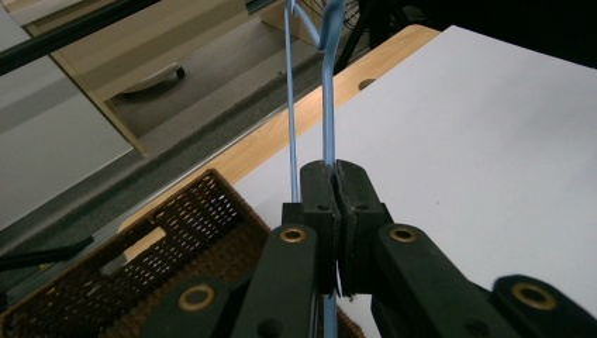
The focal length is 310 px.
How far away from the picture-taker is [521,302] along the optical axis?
53mm

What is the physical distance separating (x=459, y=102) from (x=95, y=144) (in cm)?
141.3

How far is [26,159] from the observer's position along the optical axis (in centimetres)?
120.1

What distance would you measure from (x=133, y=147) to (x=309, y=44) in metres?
1.124

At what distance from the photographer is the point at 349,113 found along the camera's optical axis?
0.562 meters

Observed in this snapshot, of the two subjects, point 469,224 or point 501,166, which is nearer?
point 469,224

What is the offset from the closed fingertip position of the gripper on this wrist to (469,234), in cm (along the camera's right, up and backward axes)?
(21.0, -7.6, -27.7)

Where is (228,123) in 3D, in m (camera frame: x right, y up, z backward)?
(-0.348, 0.229, -1.522)

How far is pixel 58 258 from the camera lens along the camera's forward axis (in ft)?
3.903

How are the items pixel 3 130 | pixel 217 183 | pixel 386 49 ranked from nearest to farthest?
pixel 217 183 < pixel 386 49 < pixel 3 130

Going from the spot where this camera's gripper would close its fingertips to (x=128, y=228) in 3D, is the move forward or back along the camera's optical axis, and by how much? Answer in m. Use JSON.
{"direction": "forward", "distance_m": 0.230}

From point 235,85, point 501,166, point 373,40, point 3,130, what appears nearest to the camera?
point 501,166

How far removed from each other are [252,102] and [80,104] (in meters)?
0.739

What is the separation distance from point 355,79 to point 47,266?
1.374 metres

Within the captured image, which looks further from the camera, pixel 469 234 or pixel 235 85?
pixel 235 85

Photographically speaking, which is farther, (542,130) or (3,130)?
(3,130)

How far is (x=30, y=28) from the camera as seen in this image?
1021 mm

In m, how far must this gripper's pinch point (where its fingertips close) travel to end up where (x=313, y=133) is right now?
0.440

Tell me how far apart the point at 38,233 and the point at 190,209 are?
1.395m

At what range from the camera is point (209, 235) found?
440 millimetres

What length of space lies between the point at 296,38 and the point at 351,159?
158.9cm

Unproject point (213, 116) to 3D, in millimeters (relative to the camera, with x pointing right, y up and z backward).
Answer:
(-440, 273, -1575)

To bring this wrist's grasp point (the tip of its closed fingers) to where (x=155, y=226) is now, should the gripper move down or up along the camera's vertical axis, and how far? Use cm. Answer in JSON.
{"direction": "down", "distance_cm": 6.0}

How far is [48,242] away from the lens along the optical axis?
4.233ft

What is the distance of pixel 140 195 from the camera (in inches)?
53.22

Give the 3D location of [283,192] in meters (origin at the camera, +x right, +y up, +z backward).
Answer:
(-0.024, -0.036, -0.482)

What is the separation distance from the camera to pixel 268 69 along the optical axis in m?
1.728
